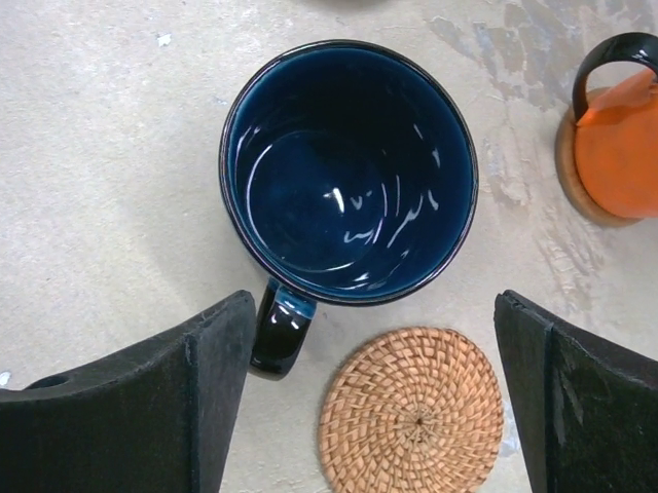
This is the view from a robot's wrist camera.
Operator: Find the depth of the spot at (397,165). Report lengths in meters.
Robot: 0.201 m.
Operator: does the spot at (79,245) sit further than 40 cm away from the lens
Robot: No.
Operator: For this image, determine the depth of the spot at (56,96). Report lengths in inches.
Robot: 8.3 in.
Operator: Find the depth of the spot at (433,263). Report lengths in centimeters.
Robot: 16.5 cm.
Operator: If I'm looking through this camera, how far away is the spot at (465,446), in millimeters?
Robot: 238 mm.
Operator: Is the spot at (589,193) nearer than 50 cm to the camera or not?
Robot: Yes.
